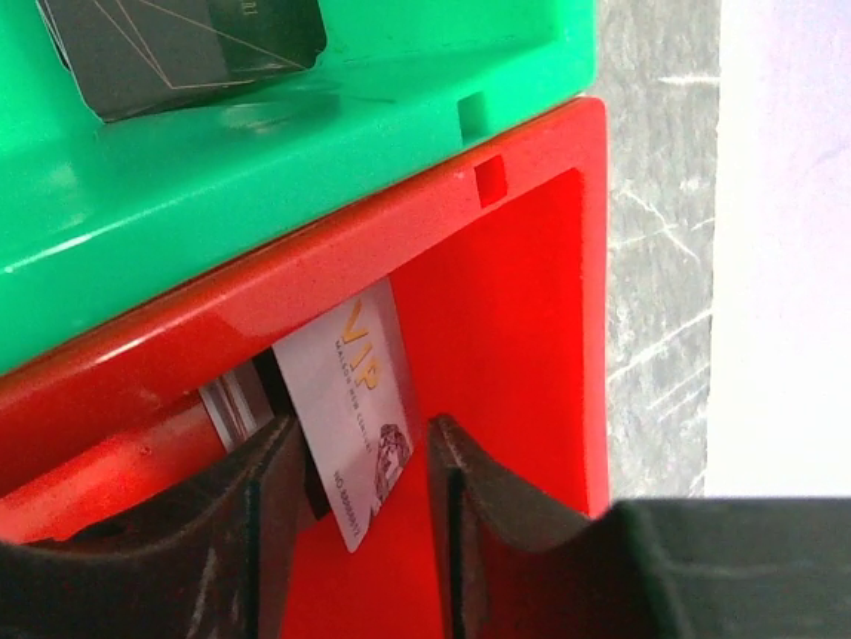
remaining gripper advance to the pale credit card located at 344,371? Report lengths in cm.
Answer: Roughly 1.6 centimeters.
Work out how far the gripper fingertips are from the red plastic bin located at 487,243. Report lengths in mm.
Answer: roughly 51 millimeters
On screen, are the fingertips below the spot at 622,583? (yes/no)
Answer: No.
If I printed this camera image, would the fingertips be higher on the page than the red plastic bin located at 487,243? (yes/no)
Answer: No.
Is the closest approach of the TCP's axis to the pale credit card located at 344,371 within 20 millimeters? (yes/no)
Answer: yes
